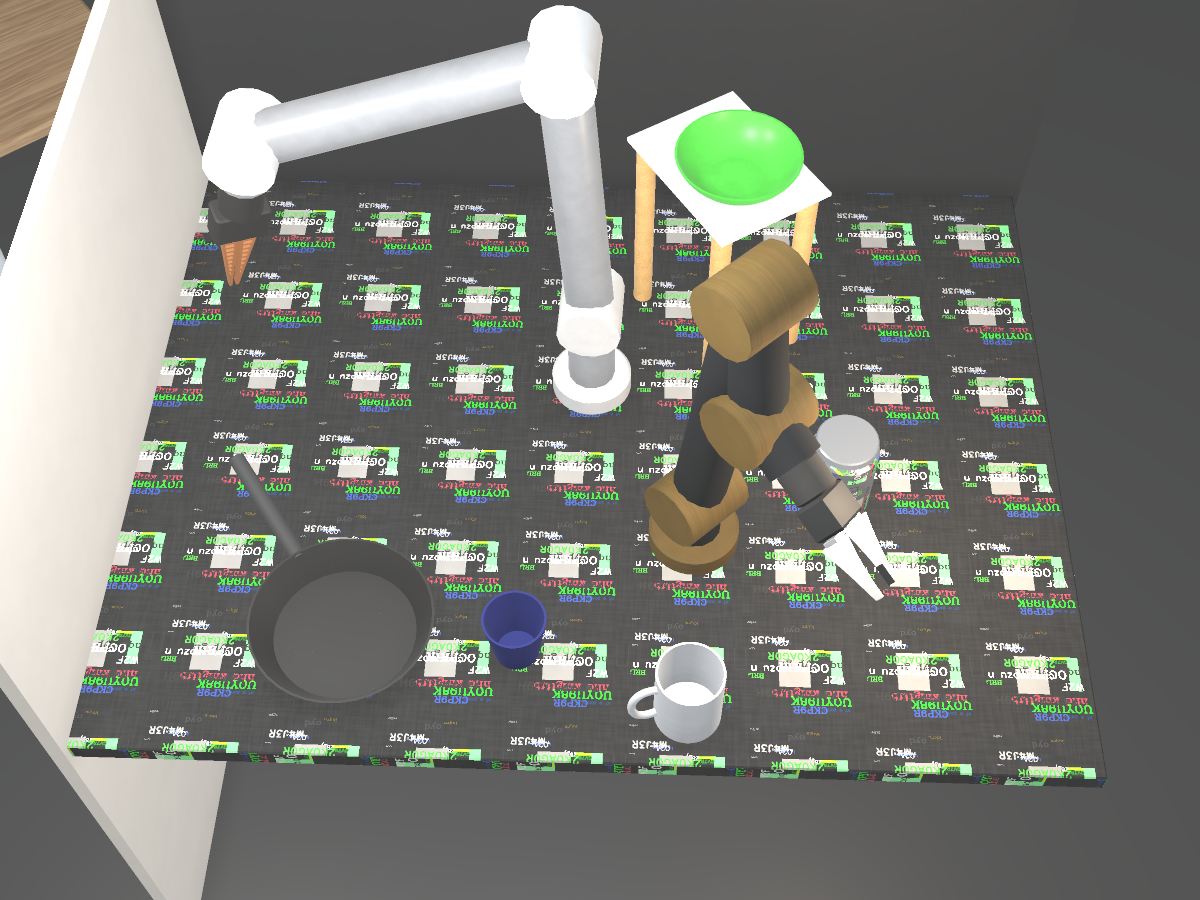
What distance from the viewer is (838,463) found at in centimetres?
199.7

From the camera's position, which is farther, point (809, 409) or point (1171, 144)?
point (1171, 144)

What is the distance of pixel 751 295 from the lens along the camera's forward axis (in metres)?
1.572

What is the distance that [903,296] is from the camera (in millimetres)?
2339

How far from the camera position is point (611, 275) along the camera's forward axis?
6.705 feet

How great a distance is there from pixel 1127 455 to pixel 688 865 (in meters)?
1.223

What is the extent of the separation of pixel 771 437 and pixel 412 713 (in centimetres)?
59.8

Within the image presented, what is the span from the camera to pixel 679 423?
2.205 meters

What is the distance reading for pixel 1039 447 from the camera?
7.144ft

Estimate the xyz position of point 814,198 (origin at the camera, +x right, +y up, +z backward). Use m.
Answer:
(0.282, 0.330, -2.025)

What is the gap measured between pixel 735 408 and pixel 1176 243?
204.8 cm

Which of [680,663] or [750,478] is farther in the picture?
[750,478]

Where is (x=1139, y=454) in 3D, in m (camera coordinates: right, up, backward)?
(1.068, -0.009, -3.055)

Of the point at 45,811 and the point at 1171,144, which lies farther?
the point at 1171,144

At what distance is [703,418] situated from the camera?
5.771 ft

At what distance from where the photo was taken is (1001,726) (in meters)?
1.933

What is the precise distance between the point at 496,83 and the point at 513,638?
70.9 cm
